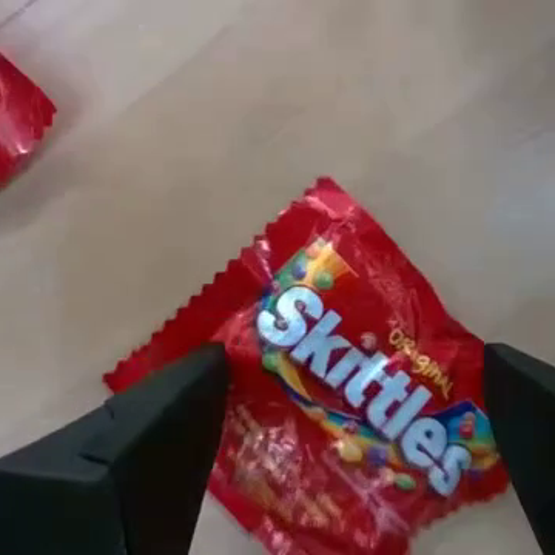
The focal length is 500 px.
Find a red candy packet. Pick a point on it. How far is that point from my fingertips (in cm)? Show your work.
Where the fingertips would meet: at (360, 369), depth ≈ 11.0 cm
Red candy packet: at (358, 452), depth ≈ 10.7 cm
Ahead = object depth − fingertip depth = 10.7 − 11.0 = -0.3 cm
Right of the fingertips ≈ -0.1 cm
Down from the fingertips ≈ 1.8 cm
Straight-line distance = √(ahead² + right² + down²) = √((-0.3)² + (-0.1)² + 1.8²) = 1.8 cm
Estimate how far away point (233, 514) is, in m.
0.11
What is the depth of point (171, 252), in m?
0.11
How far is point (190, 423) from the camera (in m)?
0.08
